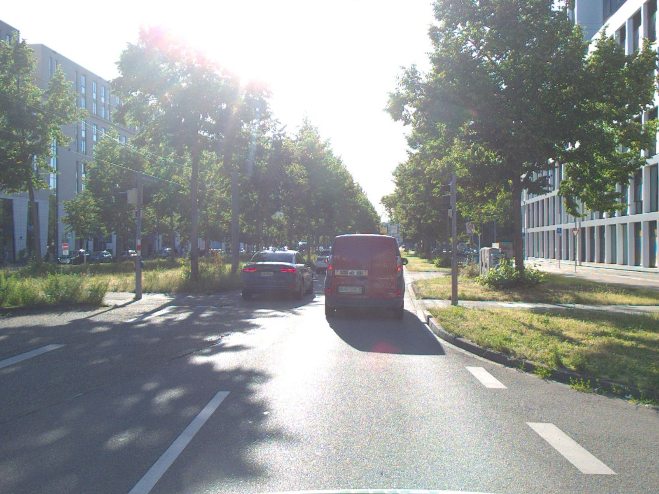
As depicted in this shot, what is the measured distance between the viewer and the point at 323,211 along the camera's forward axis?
61.5 m

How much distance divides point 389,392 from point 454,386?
0.80 metres

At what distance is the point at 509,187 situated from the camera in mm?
22503

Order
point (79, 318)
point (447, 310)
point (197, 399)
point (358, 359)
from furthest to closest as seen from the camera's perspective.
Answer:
point (447, 310), point (79, 318), point (358, 359), point (197, 399)

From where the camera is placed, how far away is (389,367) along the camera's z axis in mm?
8648

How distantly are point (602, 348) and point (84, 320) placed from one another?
9618mm

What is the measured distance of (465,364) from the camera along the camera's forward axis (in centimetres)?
892

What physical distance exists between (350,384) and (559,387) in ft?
7.97

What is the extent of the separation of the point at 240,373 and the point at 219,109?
52.3 feet

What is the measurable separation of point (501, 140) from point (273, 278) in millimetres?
8886

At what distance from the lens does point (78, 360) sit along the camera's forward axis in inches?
355

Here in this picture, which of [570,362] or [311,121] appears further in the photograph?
[311,121]

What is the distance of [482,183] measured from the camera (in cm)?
2334

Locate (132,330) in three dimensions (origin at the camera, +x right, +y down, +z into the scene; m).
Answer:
(-3.51, 1.43, 12.02)

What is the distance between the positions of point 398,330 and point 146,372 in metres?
5.73

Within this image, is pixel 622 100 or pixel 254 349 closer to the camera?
pixel 254 349

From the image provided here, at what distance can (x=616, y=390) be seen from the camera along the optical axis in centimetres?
750

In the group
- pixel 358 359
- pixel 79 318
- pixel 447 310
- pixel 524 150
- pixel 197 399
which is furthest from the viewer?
pixel 524 150

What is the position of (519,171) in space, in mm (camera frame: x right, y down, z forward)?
(6180, -2359, 21414)

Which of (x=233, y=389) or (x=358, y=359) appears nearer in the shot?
(x=233, y=389)

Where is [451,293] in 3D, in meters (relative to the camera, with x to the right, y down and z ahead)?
(3.79, 1.37, 20.57)

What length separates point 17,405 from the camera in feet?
21.2

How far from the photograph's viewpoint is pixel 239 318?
14.0 meters
